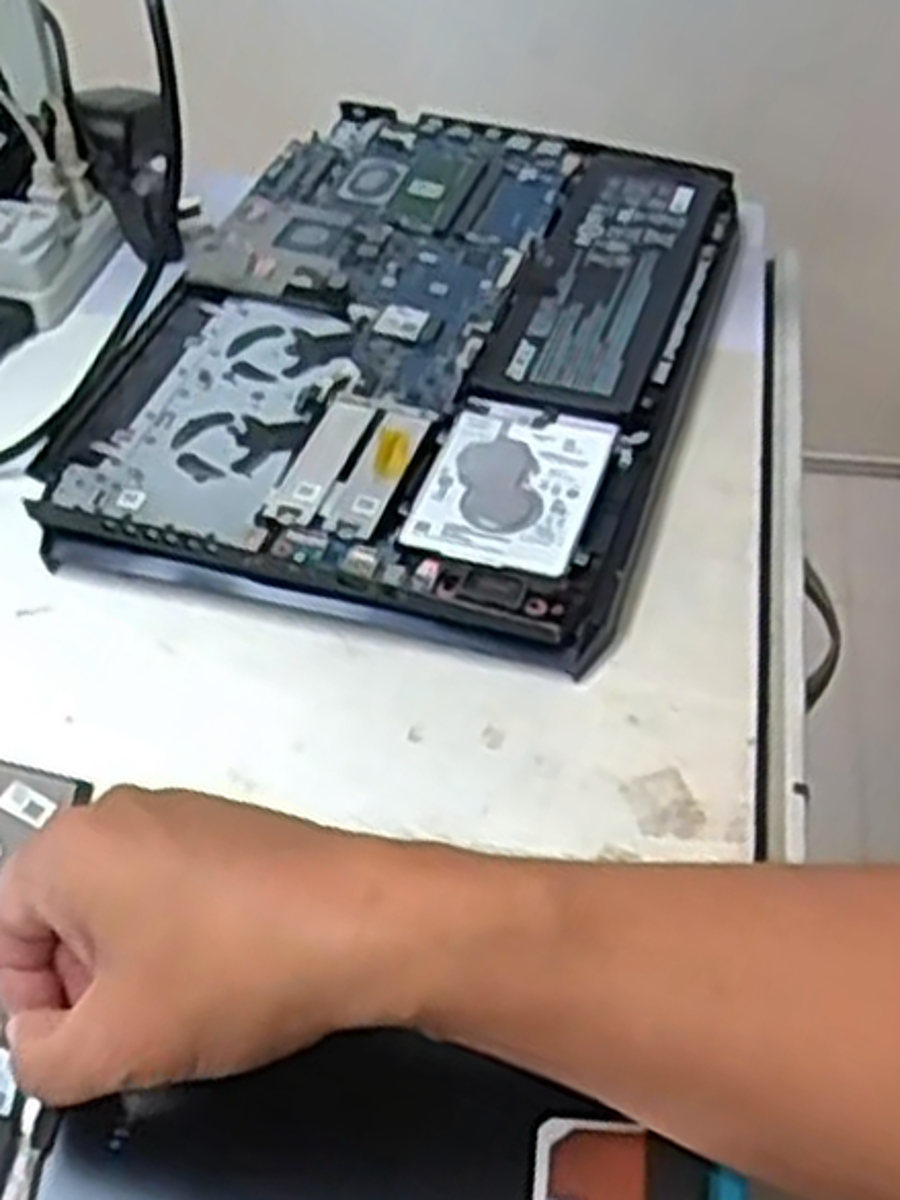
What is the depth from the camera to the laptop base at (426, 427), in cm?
70.8
